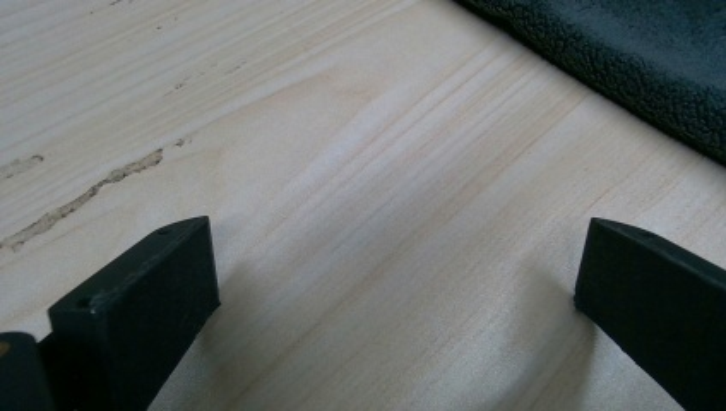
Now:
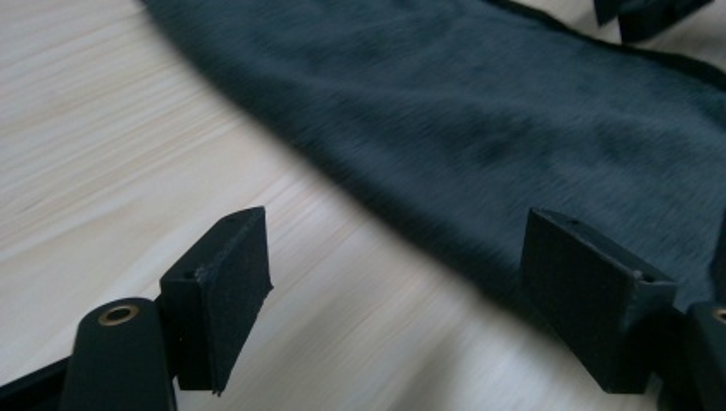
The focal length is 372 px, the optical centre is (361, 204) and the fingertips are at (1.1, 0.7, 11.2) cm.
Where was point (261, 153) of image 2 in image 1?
[456, 25]
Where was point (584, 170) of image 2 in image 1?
out of view
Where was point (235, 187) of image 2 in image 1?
[437, 56]
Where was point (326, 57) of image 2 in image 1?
out of view
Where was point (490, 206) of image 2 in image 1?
out of view
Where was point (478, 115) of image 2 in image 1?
out of view
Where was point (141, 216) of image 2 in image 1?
[345, 81]
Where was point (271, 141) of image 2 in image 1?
[464, 14]
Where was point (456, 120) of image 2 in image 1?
out of view
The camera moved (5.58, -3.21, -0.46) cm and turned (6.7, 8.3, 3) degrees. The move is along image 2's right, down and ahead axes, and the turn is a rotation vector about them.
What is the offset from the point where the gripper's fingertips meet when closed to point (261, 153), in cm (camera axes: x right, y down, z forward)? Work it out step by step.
In image 1: (456, 25)
Lens distortion: small
Corrected for the turn = (456, 25) rotated by (-6.7, -8.3, -3) degrees = (390, 76)
Shift in x = 390 - 261 = 129 px
Pixels from centre = 390 - 361 = 29 px
Depth = (focal length * move right - pixels from centre * move ahead) / shift = (372 * 5.58 - 29 * (-0.46)) / 129 = (2075.76 - (-13.34)) / 129 = 2089.1 / 129 = 16.2 cm
Right of the camera = (x - centre x) * depth / focal length = (261 - 361) * 16.2 / 372 = -4.4 cm
Down from the camera = (y - centre y) * depth / focal length = (153 - 204) * 16.2 / 372 = -2.2 cm
From the fingertips = (right, down, depth) - fingertips = (-4.4, -2.2, 16.2) - (1.1, 0.7, 11.2) = (-5.5, -2.9, 5.0) cm
Between the fingers? no
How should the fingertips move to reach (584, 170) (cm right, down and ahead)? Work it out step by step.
In image 1: out of view, so can't triangulate
Estimated depth ~ 16.8 cm
Right of the camera = (x - centre x) * depth / focal length = (584 - 361) * 16.8 / 372 = 10.1 cm
Down from the camera = (y - centre y) * depth / focal length = (170 - 204) * 16.8 / 372 = -1.5 cm
From the fingertips = (right, down, depth) - fingertips = (10.1, -1.5, 16.8) - (1.1, 0.7, 11.2) = (9.0, -2.2, 5.6) cm
Between the fingers? no
